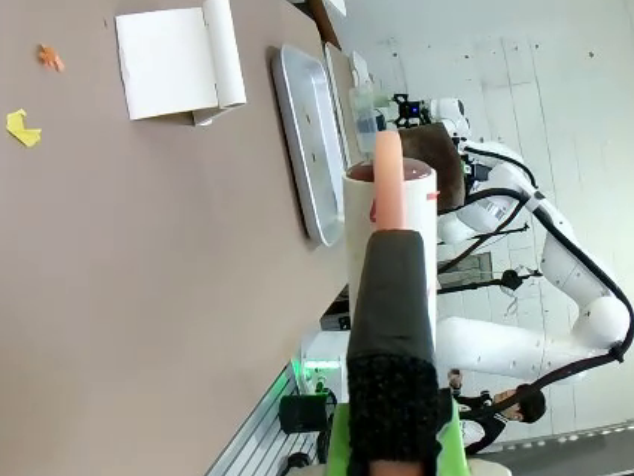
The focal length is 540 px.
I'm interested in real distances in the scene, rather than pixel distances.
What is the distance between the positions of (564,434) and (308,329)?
3962 mm

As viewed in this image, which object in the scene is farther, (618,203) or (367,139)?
(618,203)

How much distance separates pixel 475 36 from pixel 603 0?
1028 millimetres

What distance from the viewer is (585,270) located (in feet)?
3.553

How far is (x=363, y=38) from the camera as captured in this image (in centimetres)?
385.9

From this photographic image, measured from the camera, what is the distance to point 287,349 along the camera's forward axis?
2.467ft

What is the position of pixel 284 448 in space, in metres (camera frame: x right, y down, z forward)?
(-0.069, 0.416, 1.019)

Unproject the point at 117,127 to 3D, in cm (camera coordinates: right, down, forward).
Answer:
(-17.6, -9.7, 44.8)

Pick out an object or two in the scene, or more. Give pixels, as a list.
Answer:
- peach stick [388,167]

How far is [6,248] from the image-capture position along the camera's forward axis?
0.310 meters

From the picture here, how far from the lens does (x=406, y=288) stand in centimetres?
13.4

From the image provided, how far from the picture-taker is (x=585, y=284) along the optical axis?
1.074m

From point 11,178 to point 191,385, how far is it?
0.267m

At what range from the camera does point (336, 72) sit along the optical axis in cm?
224.5

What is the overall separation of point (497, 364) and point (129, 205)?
86.1 centimetres

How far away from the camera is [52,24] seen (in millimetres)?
370

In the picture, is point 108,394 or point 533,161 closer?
point 108,394

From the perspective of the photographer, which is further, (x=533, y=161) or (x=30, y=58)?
(x=533, y=161)
